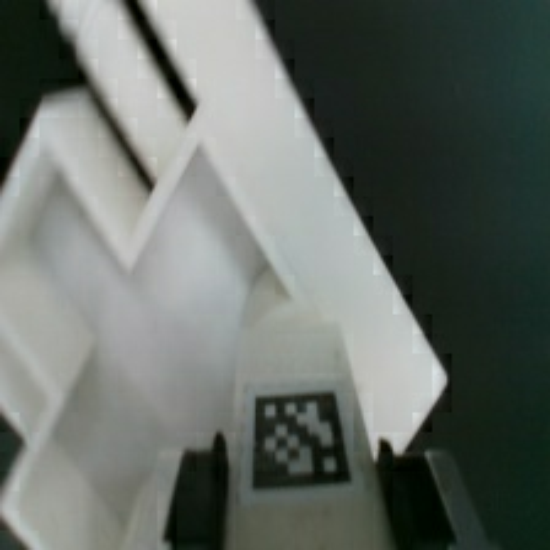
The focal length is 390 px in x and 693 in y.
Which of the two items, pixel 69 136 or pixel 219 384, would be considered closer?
pixel 69 136

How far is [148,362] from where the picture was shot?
0.153 meters

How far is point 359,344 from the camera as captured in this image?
0.126m

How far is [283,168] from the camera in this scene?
11.5 centimetres

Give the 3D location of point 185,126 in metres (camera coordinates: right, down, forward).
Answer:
(-0.030, -0.026, 0.124)

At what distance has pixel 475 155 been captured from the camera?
0.477 feet

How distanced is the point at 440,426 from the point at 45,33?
17.2 cm

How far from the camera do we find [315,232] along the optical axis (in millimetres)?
119

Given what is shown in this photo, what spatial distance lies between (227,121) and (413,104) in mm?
71

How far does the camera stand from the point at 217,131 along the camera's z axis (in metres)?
0.113

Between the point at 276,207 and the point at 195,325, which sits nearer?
the point at 276,207

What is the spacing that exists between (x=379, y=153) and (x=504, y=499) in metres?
0.108

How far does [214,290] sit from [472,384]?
0.109 metres

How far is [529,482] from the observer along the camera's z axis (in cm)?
17.2

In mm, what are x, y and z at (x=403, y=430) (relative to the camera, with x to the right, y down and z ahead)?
(42, 30, 131)

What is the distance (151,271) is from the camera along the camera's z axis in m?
0.147

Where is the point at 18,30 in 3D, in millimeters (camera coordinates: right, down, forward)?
(-88, -46, 131)

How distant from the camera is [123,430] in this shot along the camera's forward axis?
0.158m

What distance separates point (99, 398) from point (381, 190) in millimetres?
120

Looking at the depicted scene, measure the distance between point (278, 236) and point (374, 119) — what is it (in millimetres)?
48

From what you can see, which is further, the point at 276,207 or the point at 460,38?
the point at 460,38
